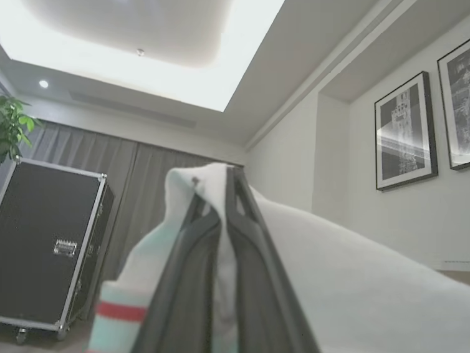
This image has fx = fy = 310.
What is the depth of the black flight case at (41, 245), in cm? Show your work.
Real size ~ 118.2 cm
Edges: (13, 325), (70, 167)
Size in pixels = sqrt((70 - 13)**2 + (325 - 167)**2) = 168 px
Distance = focal length * real size / size in pixels = 310 * 118.2 / 168 = 218.1 cm
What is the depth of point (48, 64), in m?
3.046
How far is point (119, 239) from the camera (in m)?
3.439
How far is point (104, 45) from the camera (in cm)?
285.9
